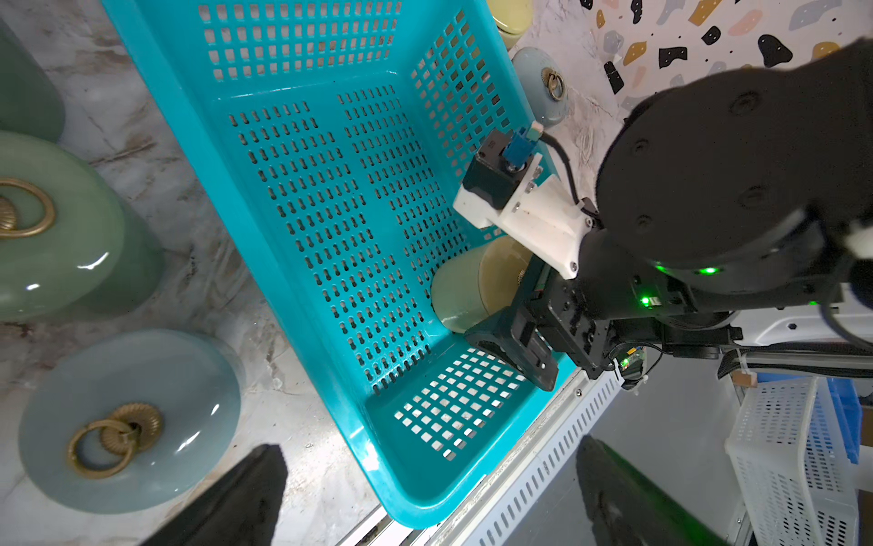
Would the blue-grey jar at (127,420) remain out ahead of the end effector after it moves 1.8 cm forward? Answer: Yes.
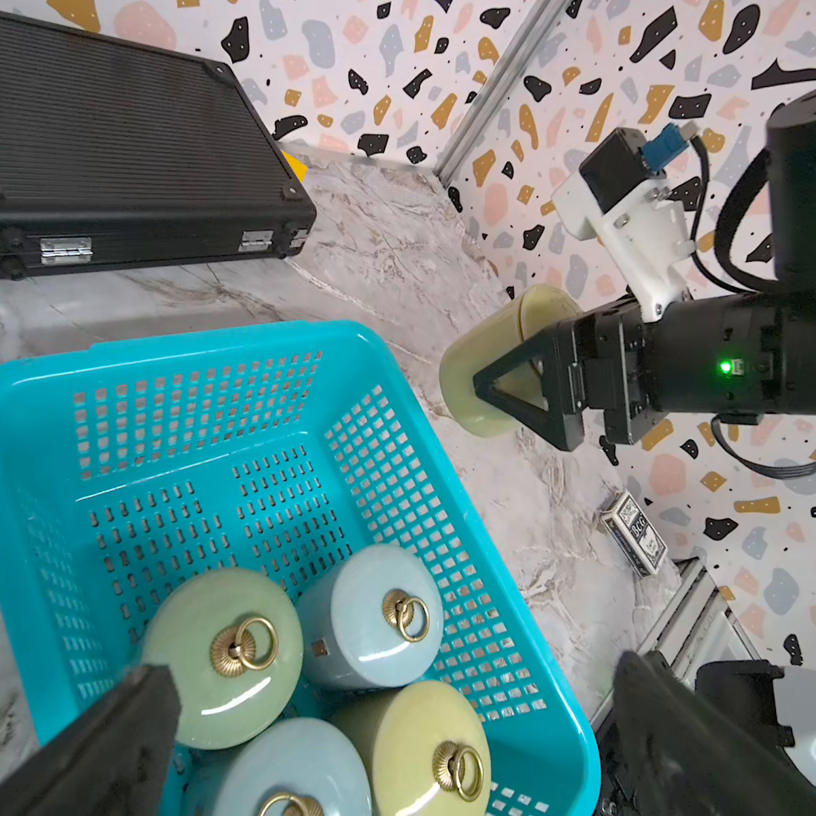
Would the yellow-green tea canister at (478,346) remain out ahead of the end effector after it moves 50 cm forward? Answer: No.
